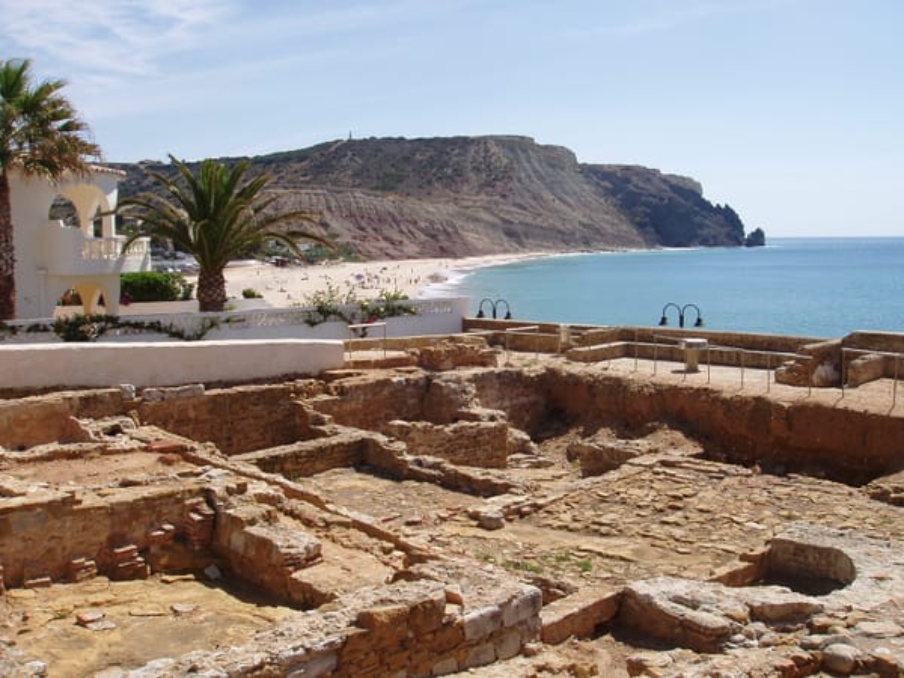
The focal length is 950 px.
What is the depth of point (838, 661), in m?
7.605
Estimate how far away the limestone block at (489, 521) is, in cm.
1240.6
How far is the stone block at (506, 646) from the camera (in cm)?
783.6
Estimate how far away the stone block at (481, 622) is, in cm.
761.3
